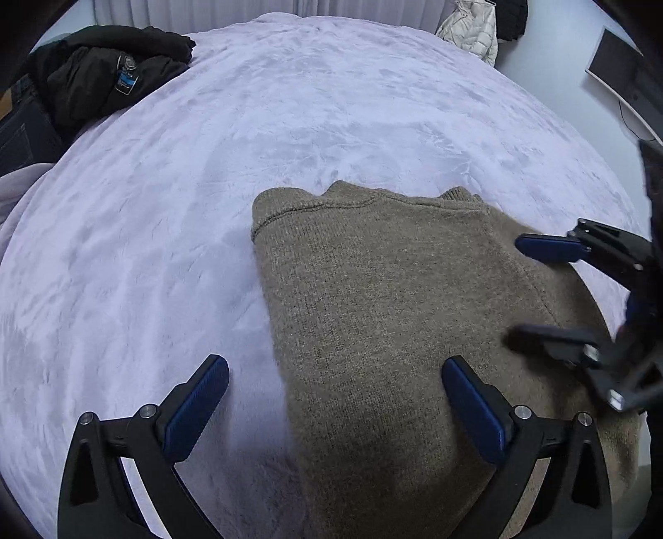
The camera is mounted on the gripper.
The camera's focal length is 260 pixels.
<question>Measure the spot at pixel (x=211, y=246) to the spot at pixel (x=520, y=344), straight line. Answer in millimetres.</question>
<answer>About 190 mm apart.</answer>
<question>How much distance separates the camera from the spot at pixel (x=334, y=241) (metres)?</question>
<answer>0.125 m, roughly.</answer>
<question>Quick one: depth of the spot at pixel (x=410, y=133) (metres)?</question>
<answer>I'd estimate 0.241 m.</answer>
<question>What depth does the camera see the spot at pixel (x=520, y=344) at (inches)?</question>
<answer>Looks like 4.0 in.</answer>
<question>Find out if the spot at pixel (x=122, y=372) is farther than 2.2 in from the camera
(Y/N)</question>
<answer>Y</answer>
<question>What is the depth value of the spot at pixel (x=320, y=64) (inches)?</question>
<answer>Roughly 12.5 in from the viewpoint.</answer>
